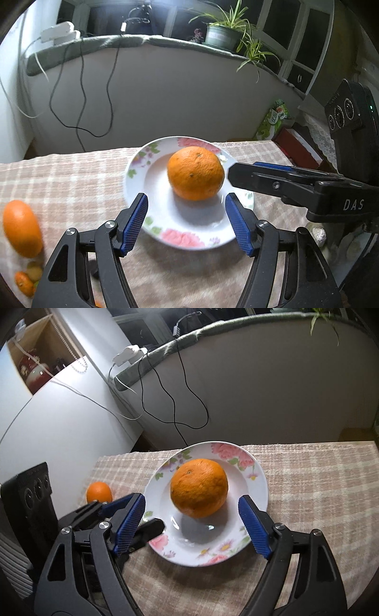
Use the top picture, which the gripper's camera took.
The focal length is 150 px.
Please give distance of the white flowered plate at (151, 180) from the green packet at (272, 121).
Approximately 31.5 inches.

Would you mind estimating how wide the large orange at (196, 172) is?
Best guess: 2.6 inches.

